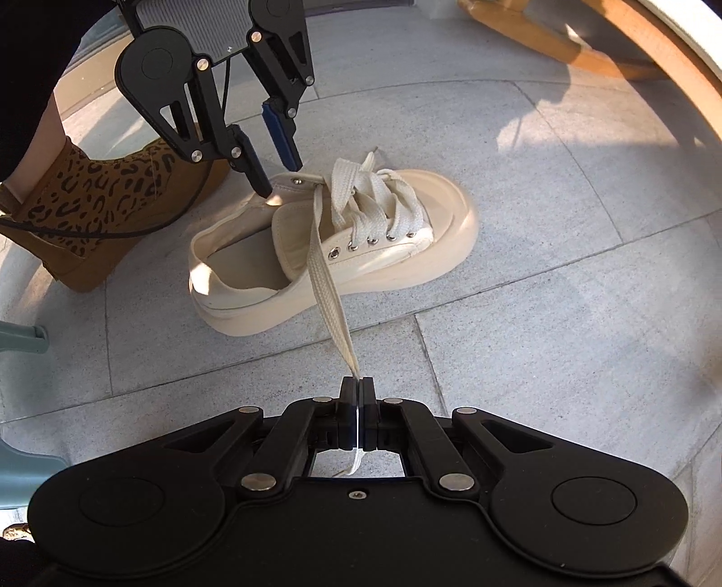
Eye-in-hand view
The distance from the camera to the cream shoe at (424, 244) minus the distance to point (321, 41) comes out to -0.179 m.
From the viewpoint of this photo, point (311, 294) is 0.236 m away.
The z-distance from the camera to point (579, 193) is 0.336 m.
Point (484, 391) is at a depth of 0.272 m.
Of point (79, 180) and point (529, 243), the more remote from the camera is point (529, 243).
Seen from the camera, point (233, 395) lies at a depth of 0.274 m.
